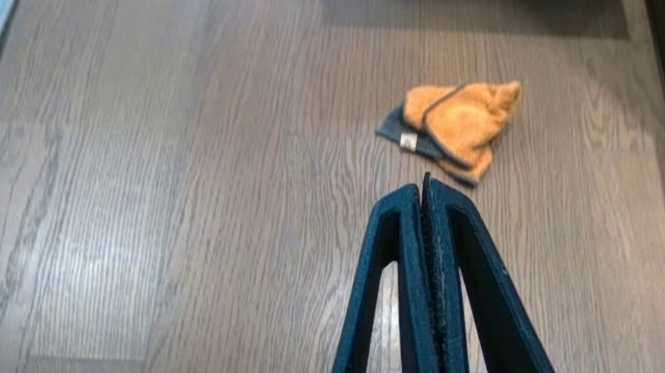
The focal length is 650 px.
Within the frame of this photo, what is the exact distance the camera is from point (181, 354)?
27.63 inches

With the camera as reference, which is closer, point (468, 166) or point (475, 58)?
point (468, 166)

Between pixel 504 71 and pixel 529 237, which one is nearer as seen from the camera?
pixel 529 237

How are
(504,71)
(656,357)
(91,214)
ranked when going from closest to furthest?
(656,357) < (91,214) < (504,71)

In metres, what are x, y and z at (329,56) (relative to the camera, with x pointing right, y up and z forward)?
(-0.004, 0.178, 0.901)

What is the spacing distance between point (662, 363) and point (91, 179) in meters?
0.704

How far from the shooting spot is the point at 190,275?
74.6 centimetres

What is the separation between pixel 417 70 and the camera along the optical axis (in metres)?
0.890

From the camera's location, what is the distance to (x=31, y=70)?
88.9 centimetres

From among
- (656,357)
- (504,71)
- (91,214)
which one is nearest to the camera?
(656,357)

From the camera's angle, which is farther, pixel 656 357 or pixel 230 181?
pixel 230 181

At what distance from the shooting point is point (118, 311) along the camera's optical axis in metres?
0.726

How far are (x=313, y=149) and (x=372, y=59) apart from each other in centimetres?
16.6

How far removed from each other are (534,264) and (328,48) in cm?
40.4

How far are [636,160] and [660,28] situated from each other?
21.3 cm

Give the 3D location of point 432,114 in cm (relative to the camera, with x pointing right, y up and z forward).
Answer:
(12.4, 8.9, 80.8)

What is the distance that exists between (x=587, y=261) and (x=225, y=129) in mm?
477

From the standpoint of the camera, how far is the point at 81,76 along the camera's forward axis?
2.899ft

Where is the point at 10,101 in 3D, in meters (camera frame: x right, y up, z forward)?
(-0.418, 0.109, 0.866)

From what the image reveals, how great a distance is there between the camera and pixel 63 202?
794 mm

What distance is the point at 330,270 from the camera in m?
0.747

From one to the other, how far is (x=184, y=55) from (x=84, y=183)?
0.731 ft

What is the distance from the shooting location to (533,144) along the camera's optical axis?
832 mm
